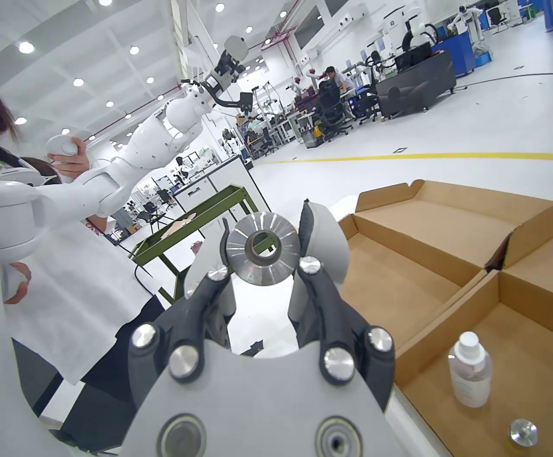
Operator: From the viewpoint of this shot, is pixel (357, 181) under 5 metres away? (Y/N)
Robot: Y
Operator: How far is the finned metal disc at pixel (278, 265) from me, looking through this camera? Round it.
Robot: 0.1 metres
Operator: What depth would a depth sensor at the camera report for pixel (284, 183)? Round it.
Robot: 3.4 metres
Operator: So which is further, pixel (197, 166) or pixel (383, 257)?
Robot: pixel (197, 166)
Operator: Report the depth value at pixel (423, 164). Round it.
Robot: 1.7 metres
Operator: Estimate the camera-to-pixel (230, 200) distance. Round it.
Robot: 1.1 metres
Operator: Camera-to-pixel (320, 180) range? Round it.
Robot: 2.7 metres
